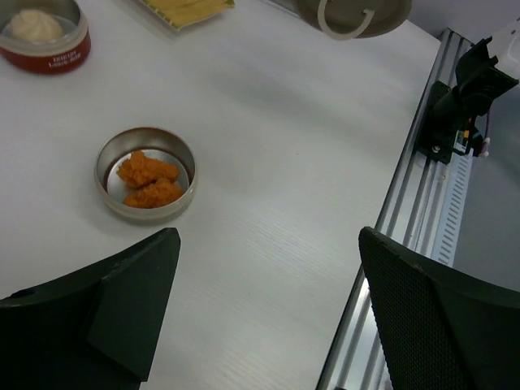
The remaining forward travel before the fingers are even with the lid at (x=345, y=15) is twenty-seven centimetres.
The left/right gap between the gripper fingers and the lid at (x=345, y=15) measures eight centimetres right.
